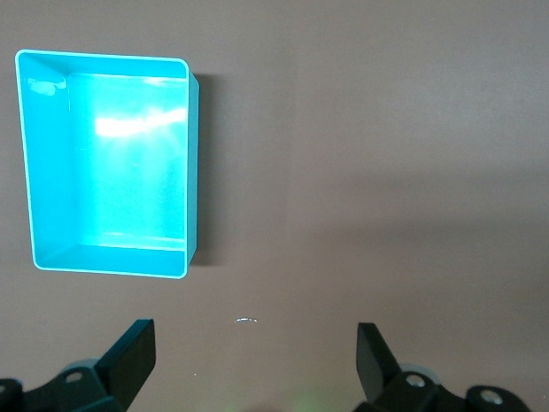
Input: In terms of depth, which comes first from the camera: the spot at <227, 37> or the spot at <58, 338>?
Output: the spot at <227, 37>
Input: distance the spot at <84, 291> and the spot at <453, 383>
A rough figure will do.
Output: ~74 centimeters
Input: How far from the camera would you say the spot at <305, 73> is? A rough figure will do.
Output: ~57 centimeters
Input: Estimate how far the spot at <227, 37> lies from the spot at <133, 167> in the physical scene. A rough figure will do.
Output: ~27 centimeters
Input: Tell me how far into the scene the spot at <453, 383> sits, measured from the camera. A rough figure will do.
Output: ~67 centimeters
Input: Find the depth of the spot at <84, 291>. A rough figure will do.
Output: ~65 centimeters
